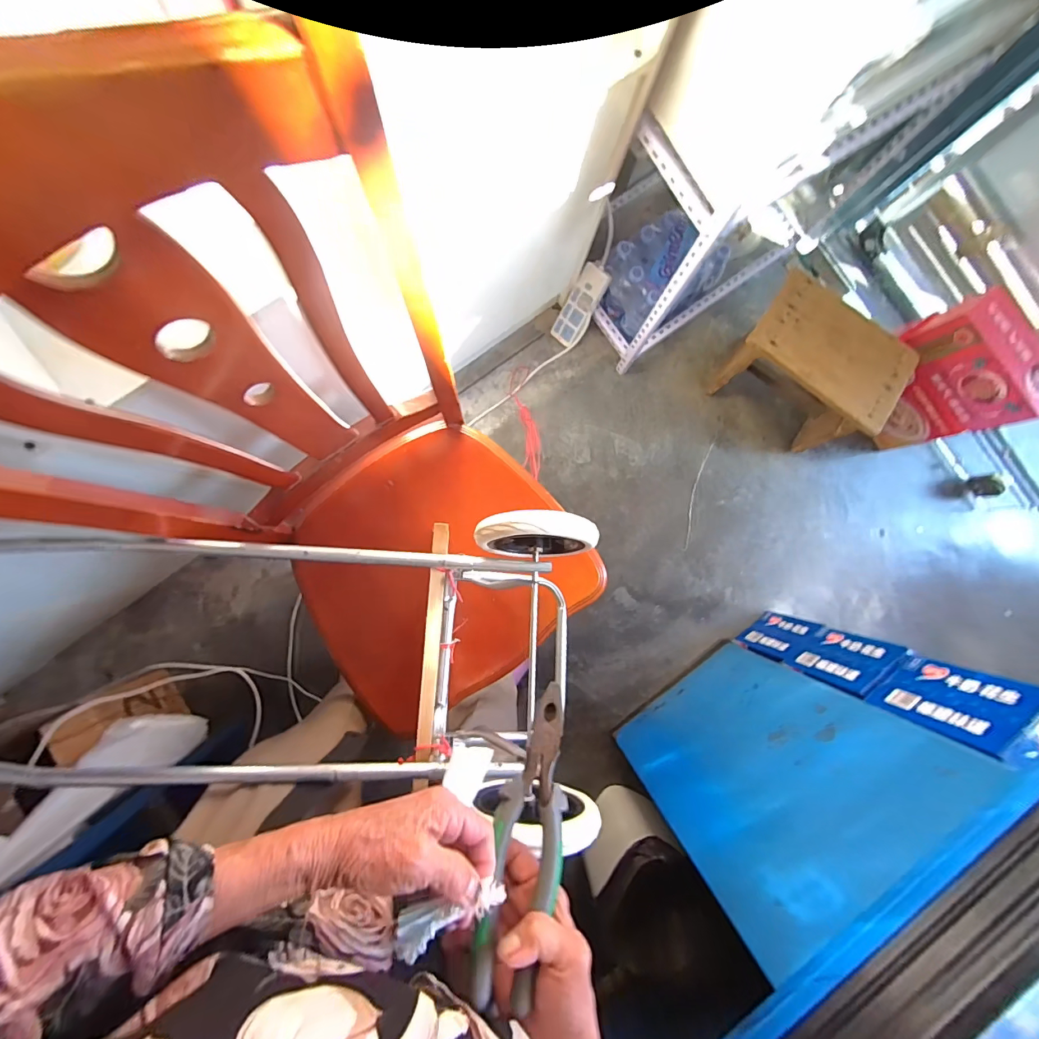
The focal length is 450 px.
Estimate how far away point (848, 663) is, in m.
0.88
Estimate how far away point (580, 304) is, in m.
1.09
